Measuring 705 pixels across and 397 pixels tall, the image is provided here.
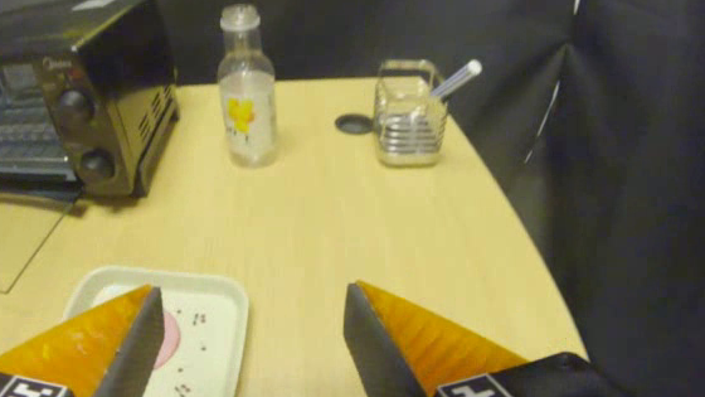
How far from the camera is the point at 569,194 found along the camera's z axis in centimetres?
78.9

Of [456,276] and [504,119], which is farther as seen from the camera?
[504,119]

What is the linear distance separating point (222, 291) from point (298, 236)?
0.093m

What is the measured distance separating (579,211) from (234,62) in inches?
29.52

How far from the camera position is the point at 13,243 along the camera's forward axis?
0.306 m

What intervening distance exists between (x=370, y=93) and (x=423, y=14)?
0.665ft

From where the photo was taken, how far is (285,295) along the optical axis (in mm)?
313

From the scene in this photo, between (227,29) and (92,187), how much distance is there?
0.760 ft

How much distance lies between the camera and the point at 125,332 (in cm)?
10.3

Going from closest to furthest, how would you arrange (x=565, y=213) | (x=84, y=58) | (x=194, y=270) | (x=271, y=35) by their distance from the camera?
(x=84, y=58)
(x=194, y=270)
(x=271, y=35)
(x=565, y=213)

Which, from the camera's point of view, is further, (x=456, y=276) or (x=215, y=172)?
(x=215, y=172)

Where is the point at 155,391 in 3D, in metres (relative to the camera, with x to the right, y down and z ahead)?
(-0.123, 0.160, 0.229)

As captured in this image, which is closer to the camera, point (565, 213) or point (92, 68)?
point (92, 68)

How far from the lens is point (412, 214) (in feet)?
1.301

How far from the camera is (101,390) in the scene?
0.074m

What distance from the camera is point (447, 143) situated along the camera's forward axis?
1.615 feet

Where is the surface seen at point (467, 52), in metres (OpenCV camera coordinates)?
(0.229, -0.292, 0.689)

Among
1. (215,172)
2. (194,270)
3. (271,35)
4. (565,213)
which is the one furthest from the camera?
(565,213)

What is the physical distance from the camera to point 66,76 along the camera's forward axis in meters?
0.259

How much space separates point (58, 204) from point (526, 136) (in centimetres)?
89.9

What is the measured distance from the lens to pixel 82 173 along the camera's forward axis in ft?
1.064

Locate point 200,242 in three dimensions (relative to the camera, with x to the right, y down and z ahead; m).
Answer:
(-0.135, 0.049, 0.349)

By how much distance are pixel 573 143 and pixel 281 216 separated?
67.1 centimetres
